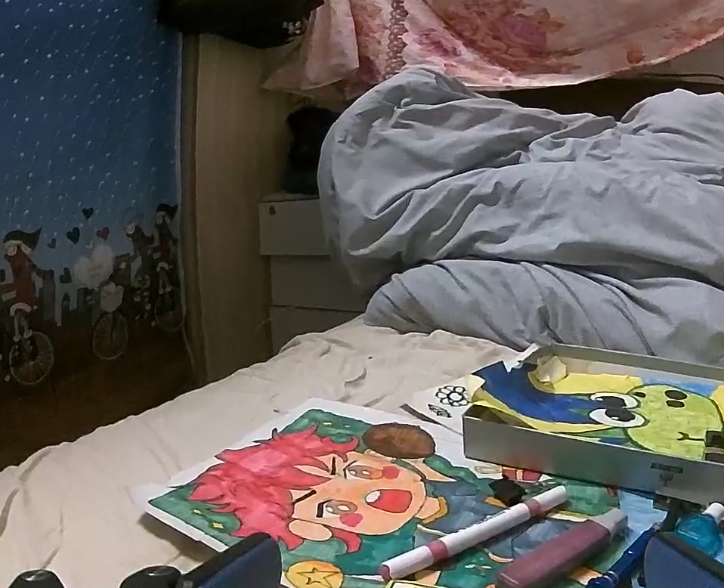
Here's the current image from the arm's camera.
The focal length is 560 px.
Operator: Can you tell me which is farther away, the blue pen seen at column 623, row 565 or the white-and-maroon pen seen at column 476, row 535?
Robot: The white-and-maroon pen lies farther out.
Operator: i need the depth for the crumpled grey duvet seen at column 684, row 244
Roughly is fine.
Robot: It's roughly 60 cm from the lens.
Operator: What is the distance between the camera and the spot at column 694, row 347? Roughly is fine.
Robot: Somewhere near 54 cm.
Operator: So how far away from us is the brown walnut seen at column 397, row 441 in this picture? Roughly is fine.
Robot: It's about 47 cm away.
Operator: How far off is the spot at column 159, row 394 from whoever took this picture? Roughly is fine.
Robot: Roughly 115 cm.
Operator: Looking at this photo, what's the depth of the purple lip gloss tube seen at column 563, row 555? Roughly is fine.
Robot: Approximately 28 cm.
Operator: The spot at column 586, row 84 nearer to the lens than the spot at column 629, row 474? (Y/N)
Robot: N.
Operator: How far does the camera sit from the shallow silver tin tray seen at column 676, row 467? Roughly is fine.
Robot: The shallow silver tin tray seen at column 676, row 467 sits about 34 cm away.
